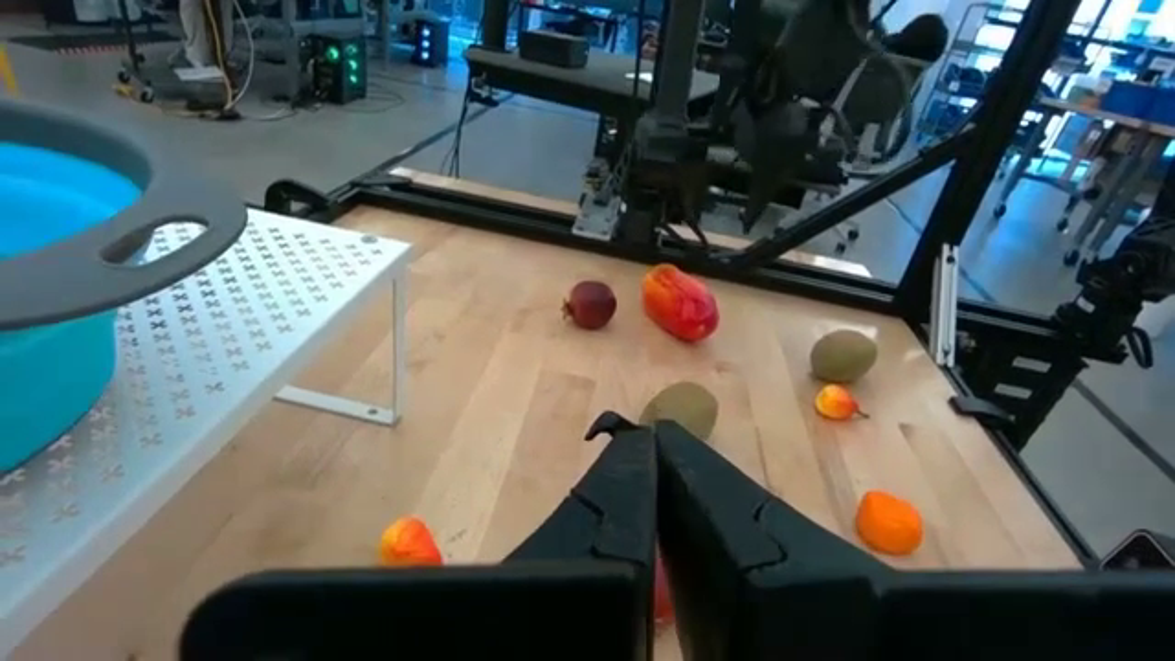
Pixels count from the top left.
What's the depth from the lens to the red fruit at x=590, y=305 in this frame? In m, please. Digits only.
0.582
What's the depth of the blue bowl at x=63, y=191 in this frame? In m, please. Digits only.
0.225
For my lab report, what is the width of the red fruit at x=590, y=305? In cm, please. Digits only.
4.7
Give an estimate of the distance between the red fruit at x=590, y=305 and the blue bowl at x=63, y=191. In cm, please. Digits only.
41.0
